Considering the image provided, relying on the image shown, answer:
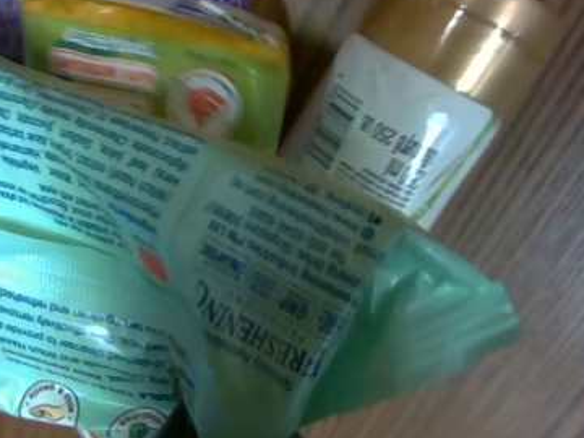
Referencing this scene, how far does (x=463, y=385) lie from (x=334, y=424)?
0.054 metres

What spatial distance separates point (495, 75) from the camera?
0.456 feet

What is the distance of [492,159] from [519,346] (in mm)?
72

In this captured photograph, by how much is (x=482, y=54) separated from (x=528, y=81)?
18 millimetres

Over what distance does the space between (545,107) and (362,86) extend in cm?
7.1

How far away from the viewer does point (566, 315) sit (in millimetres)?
198

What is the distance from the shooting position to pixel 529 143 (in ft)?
0.598

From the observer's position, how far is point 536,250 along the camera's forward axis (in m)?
0.192

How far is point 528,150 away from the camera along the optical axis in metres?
0.183

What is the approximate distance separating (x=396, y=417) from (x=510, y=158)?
11.0cm

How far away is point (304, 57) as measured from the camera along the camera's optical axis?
17.9 cm

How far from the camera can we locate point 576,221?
18.8cm

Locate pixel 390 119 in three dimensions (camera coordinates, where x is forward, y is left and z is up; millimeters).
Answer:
(141, -25, 26)

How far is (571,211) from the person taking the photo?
0.616 ft

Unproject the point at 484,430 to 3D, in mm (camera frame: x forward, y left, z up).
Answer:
(215, -75, -84)

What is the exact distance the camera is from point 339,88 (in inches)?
5.83

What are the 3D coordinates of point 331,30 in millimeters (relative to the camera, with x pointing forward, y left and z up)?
(176, -12, 61)

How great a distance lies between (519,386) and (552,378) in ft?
0.038
